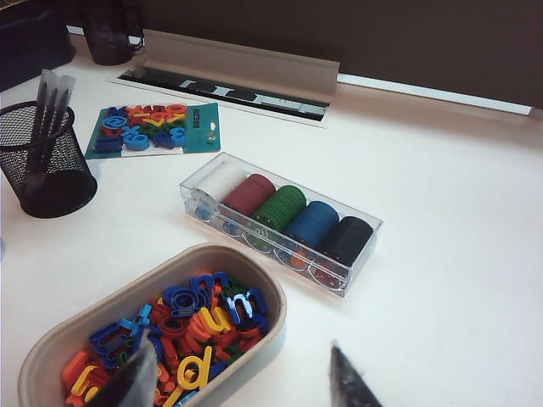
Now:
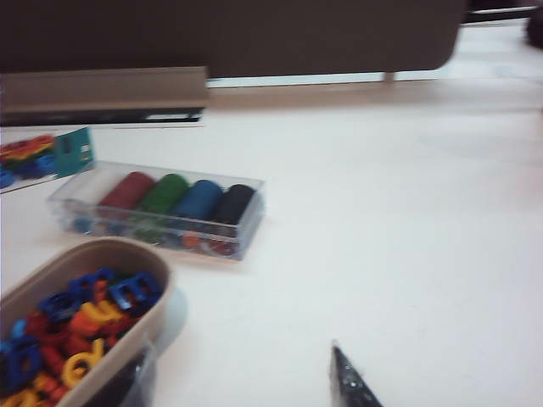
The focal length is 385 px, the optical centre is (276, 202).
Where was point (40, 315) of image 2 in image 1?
[163, 305]
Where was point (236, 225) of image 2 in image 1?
[348, 267]
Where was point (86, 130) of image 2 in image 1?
[217, 106]
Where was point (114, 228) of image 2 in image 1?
[230, 226]
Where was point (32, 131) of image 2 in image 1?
[168, 96]
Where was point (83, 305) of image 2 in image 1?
[200, 310]
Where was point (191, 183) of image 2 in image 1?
[308, 202]
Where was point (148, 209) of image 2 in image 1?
[266, 220]
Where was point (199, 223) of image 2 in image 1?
[312, 252]
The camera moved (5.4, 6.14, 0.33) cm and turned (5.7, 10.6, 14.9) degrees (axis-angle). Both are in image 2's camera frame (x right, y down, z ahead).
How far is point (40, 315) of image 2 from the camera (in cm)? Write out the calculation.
Same point in image 1: (163, 305)
Lens distortion: small
Without the rotation = (163, 305) rotated by (-5.7, -10.6, -14.9) degrees = (115, 395)
Disparity in y = 395 − 315 = 80 px
Pixels from centre = 395 − 202 = 193 px
Depth = (focal length × move down − pixels from centre × move ahead) ÷ disparity = (385 × 6.14 − 193 × 0.33) ÷ 80 = (2363.9 − 63.69) ÷ 80 = 2300.21 ÷ 80 = 28.8 cm
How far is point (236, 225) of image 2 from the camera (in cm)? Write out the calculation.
Same point in image 1: (348, 267)
Lens distortion: small
Without the rotation = (348, 267) rotated by (-5.7, -10.6, -14.9) degrees = (297, 293)
Disparity in y = 293 − 225 = 68 px
Pixels from centre = 293 − 202 = 91 px
Depth = (focal length × move down − pixels from centre × move ahead) ÷ disparity = (385 × 6.14 − 91 × 0.33) ÷ 68 = (2363.9 − 30.03) ÷ 68 = 2333.87 ÷ 68 = 34.3 cm
